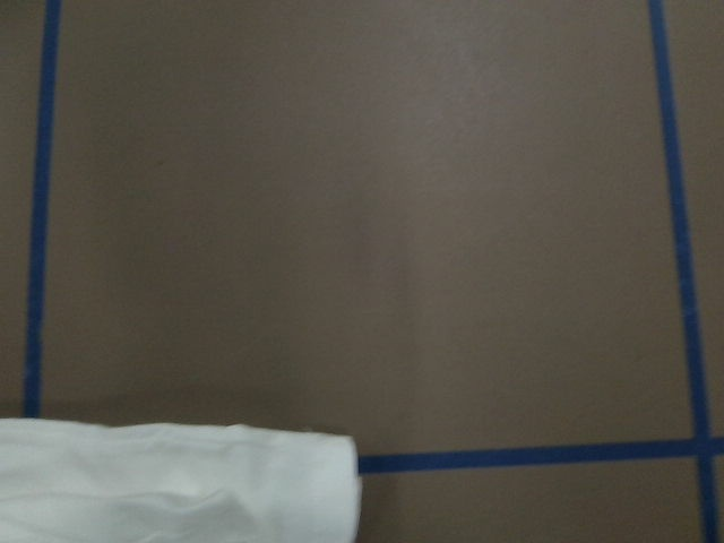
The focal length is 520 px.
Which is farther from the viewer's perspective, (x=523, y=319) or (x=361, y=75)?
(x=361, y=75)

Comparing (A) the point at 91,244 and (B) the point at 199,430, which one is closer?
(B) the point at 199,430

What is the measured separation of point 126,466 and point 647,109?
1.254 ft

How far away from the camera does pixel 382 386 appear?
30.4 centimetres

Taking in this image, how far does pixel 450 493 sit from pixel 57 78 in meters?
0.351

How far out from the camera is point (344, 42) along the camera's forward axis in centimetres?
33.9

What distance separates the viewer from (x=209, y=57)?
1.104 feet

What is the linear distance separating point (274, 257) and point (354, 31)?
0.157m

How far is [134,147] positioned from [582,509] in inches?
13.48

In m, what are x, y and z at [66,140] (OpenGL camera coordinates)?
(-0.186, 0.081, -0.327)

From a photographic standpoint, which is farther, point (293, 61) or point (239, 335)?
point (293, 61)

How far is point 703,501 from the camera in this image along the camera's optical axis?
0.974ft

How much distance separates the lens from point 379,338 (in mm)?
308

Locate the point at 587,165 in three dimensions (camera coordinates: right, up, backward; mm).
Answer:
(140, 65, -328)

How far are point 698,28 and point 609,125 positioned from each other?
9.3 centimetres

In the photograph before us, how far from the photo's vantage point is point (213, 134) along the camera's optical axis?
0.329 m

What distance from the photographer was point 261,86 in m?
0.334

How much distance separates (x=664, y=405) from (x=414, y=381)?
0.483ft

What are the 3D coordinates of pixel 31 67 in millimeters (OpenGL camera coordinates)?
(-213, 130, -334)

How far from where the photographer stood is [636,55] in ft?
1.112

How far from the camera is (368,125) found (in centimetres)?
33.1
